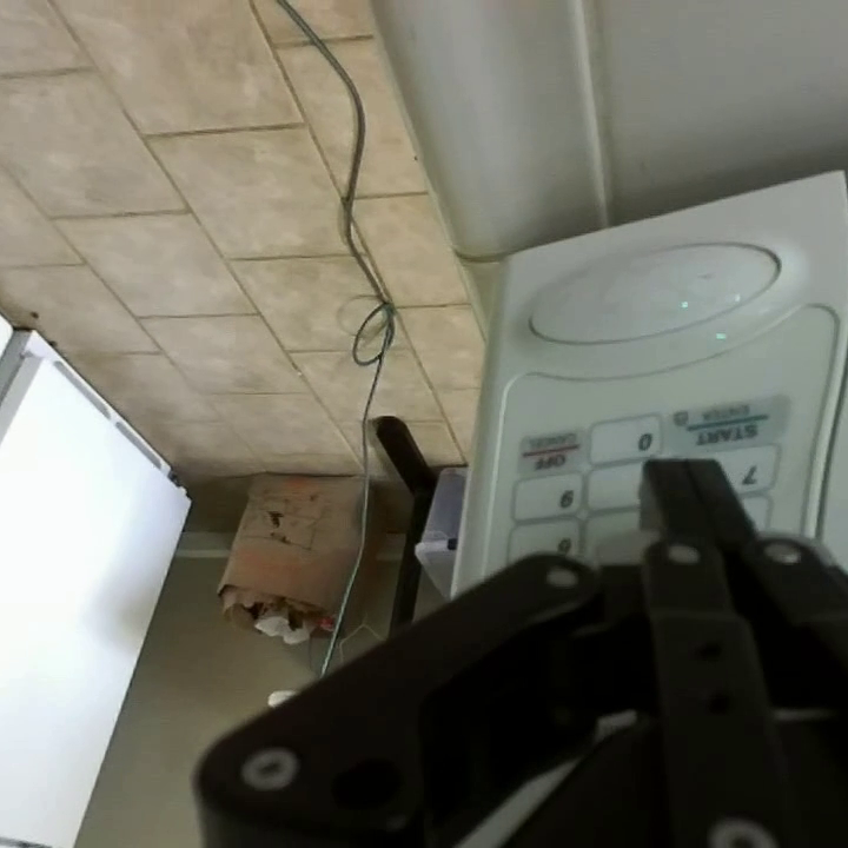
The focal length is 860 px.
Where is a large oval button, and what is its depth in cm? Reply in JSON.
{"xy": [641, 296], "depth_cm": 21.5}
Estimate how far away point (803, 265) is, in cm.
20.4
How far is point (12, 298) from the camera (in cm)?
199.3
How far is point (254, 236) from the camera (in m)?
1.721
